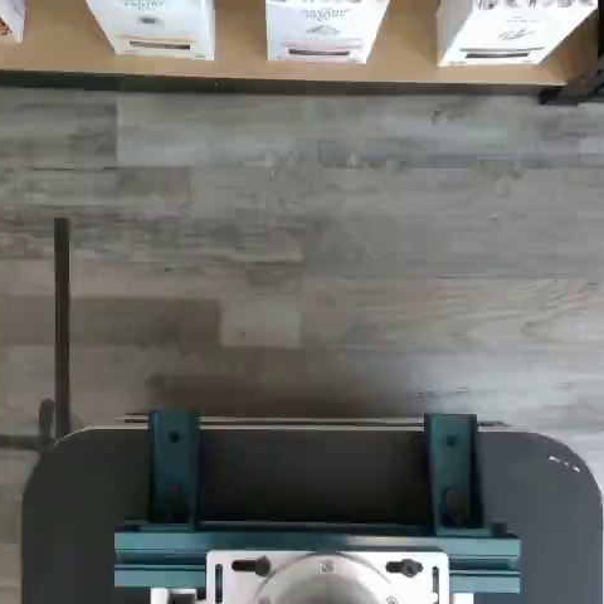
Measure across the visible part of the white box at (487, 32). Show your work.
Physical span ≈ 14.6 cm
Edge pixels: (437, 32), (569, 32)
Span in pixels = 569 - 437 = 132 px
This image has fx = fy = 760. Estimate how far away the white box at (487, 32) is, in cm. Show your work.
Distance = focal length · physical span / span in pixels = 760 · 14.6 / 132 = 84.1 cm
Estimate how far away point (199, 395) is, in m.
0.989
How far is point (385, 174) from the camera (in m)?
0.988
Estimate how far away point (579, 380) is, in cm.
97.7
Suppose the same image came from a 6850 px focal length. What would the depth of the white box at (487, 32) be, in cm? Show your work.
Distance = focal length · physical span / span in pixels = 6850 · 14.6 / 132 = 757.7 cm
